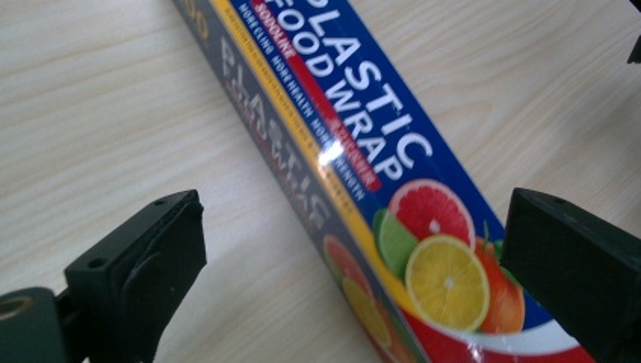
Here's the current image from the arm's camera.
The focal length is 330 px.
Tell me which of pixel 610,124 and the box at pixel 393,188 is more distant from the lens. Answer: Pixel 610,124.
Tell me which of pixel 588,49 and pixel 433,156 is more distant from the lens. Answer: Pixel 588,49.
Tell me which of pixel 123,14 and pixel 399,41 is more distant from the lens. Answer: Pixel 399,41.
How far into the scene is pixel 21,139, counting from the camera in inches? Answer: 5.6 in.
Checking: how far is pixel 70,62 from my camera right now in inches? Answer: 6.1 in.
